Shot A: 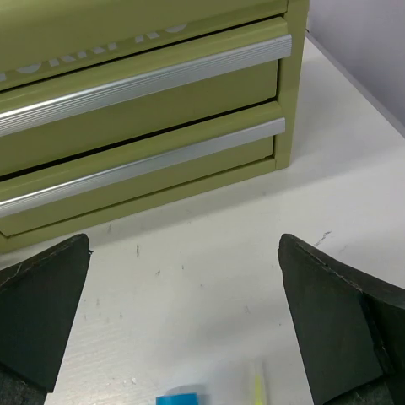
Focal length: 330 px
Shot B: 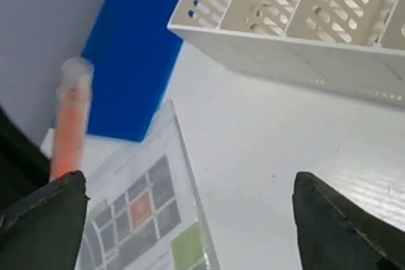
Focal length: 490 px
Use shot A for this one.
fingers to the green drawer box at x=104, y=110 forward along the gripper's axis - 10.1 centimeters
